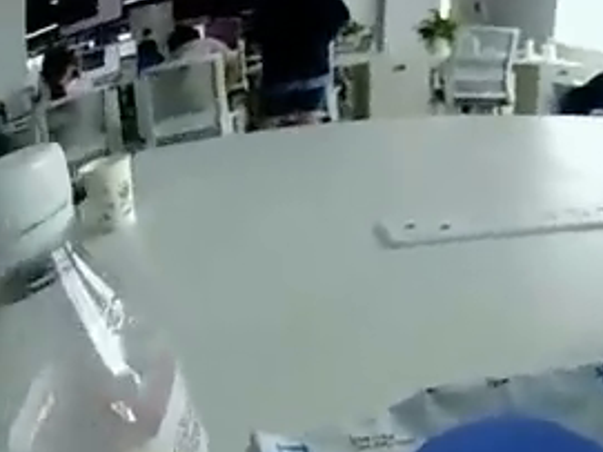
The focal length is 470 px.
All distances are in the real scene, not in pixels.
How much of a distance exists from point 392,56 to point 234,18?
1.105m

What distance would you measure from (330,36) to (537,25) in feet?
9.222

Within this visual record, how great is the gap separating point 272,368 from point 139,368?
0.192 meters

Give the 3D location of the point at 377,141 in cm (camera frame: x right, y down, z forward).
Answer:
(12.5, -14.6, 80.1)

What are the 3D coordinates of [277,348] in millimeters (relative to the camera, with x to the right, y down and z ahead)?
(-19, 80, 311)

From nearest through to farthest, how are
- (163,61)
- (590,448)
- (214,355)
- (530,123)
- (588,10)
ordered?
(590,448), (214,355), (530,123), (163,61), (588,10)

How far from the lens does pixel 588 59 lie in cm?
308.1

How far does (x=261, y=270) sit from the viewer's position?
415 mm

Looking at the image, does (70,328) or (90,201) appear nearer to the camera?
(70,328)

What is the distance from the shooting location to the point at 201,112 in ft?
8.104

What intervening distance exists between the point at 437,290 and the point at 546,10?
4.646m

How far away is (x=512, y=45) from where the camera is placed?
2.911 metres

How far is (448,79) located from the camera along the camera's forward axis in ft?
9.973

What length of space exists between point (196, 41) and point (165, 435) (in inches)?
110.02

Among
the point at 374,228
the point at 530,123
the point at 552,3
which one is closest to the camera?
the point at 374,228

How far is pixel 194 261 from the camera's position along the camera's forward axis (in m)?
0.453

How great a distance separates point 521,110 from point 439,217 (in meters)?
3.035

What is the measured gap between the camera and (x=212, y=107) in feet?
8.079

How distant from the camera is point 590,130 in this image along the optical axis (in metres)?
0.833

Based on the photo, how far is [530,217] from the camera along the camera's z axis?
45.1cm

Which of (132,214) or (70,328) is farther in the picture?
(132,214)

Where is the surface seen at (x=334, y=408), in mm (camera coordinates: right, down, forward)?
(15, 101, 252)

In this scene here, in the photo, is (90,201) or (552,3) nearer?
(90,201)
